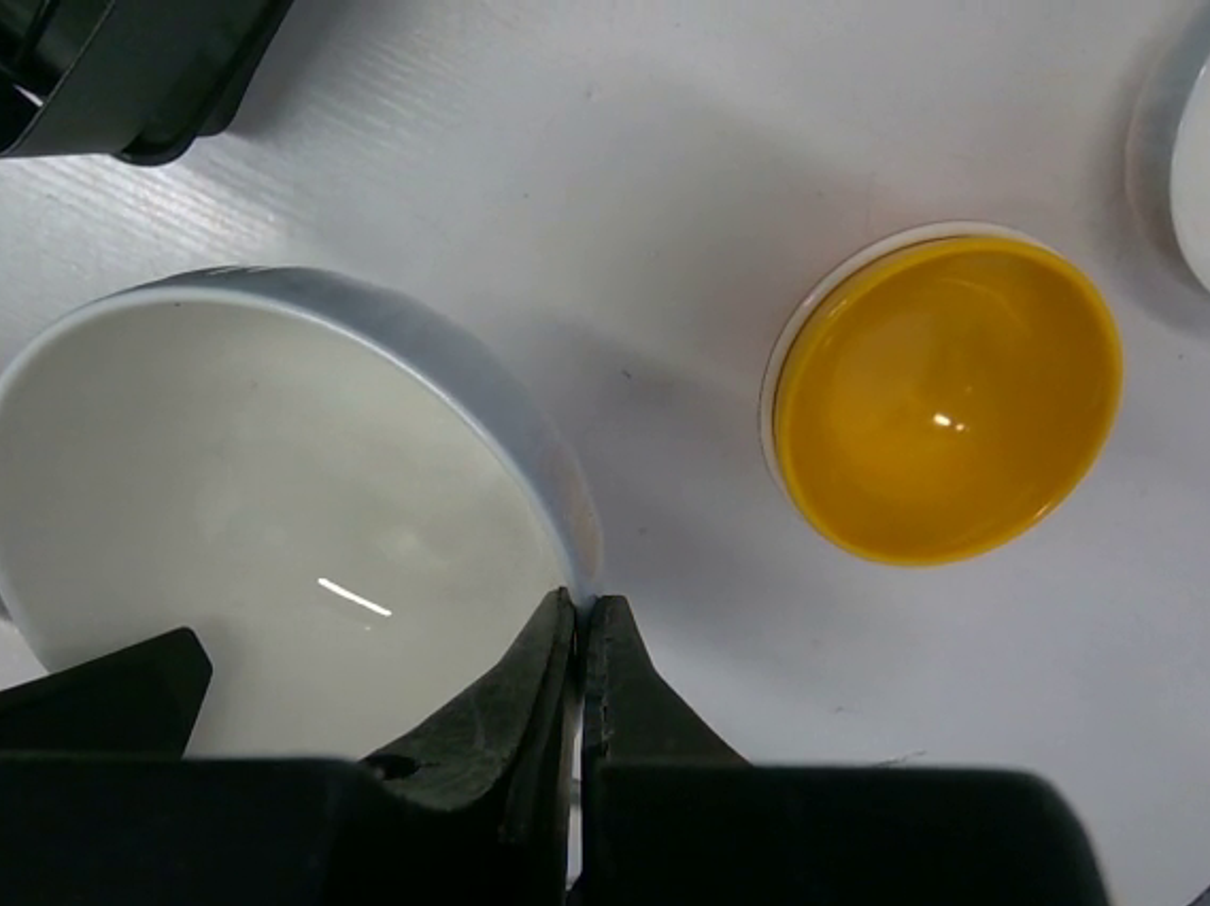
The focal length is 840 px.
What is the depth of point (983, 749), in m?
0.421
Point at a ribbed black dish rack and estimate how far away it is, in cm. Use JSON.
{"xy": [128, 79], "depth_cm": 20.1}
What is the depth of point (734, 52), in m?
0.279
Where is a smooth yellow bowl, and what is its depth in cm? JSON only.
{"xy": [947, 398], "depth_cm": 30.4}
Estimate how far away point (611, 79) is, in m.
0.281
